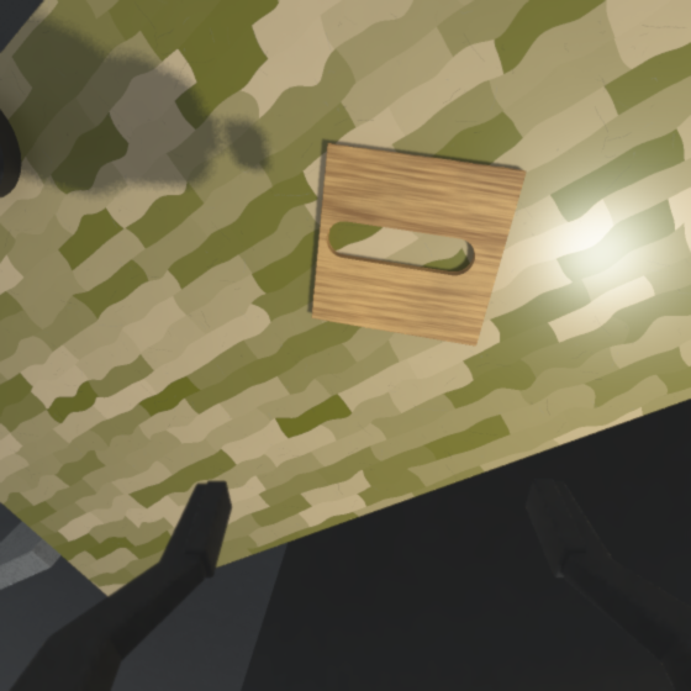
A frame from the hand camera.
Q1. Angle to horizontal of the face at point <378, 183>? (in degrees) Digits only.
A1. 0

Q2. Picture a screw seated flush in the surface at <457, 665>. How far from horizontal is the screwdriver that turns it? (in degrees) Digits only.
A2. 0

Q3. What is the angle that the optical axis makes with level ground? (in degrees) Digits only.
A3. 62

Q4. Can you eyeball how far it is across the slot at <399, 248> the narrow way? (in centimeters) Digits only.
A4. 2.8

